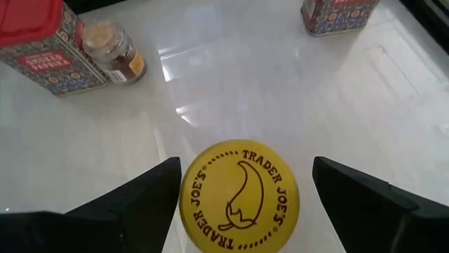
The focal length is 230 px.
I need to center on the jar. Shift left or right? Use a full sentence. Compared with the jaws, the jar is off to the left.
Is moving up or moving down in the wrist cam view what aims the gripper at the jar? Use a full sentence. To point right at the jar, the image-frame shift for the gripper is up.
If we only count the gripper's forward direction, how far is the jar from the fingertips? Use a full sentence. Moving straight along its axis, the tool tip reaches the level of the jar after 12.5 cm.
